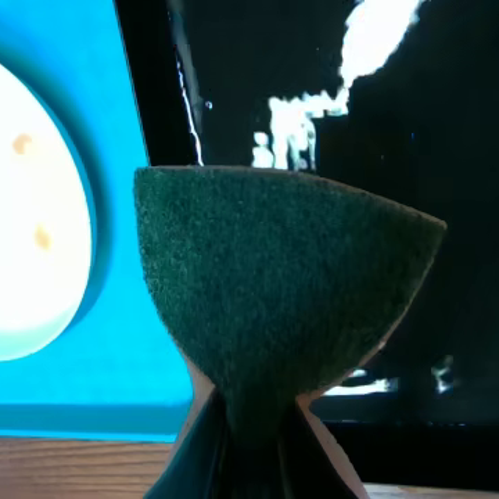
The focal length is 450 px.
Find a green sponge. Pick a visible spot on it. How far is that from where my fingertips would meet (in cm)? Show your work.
Where the fingertips would meet: pixel (248, 412), depth ≈ 9.5 cm
Green sponge: pixel (289, 257), depth ≈ 7.6 cm
Forward = object depth - fingertip depth = 7.6 - 9.5 = -1.9 cm
Right of the fingertips ≈ 0.7 cm
Down from the fingertips ≈ -3.3 cm
Straight-line distance = √(forward² + right² + down²) = √((-1.9)² + 0.7² + (-3.3)²) = 3.9 cm
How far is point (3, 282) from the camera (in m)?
0.28
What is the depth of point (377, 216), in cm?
7.8
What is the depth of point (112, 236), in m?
0.25
